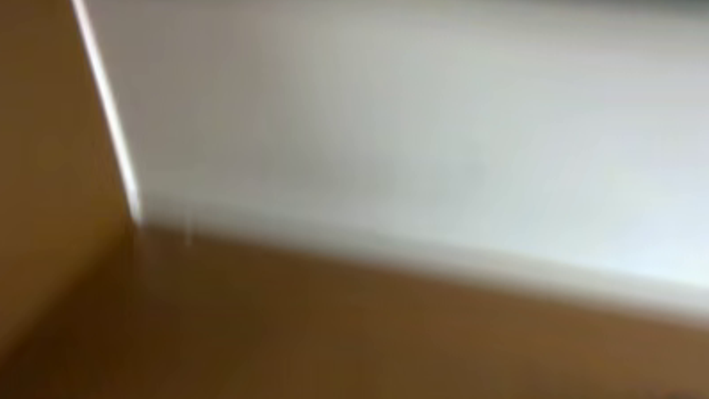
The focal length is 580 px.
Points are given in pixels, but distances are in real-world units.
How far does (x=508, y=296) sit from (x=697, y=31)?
40.0 cm

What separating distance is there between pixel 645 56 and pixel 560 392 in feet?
1.28

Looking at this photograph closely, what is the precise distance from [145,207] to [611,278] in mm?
721

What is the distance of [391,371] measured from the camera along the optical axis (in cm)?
68.5

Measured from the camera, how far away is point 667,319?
2.504 feet

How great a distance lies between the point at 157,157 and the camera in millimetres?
886

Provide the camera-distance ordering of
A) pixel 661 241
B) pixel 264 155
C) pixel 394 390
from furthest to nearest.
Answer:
pixel 264 155, pixel 661 241, pixel 394 390

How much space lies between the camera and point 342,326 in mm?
747

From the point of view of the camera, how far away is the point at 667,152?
0.66 metres

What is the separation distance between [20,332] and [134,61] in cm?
38.0

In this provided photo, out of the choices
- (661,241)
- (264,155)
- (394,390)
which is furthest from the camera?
(264,155)

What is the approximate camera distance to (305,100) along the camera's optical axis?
0.76 metres

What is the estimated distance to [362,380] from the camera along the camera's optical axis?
0.67m

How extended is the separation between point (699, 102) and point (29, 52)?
77.6 centimetres

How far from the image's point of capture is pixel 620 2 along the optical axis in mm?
588

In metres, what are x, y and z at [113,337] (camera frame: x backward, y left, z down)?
(-0.725, 0.301, 0.173)

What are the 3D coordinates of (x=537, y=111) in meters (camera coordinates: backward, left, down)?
(-0.675, -0.215, -0.103)

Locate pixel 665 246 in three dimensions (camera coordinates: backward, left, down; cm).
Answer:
(-72.1, -39.9, 6.1)

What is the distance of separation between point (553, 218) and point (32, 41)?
0.68 meters

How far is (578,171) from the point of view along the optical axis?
2.297 ft

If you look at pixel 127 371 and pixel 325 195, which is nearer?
pixel 127 371

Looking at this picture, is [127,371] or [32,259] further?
[32,259]
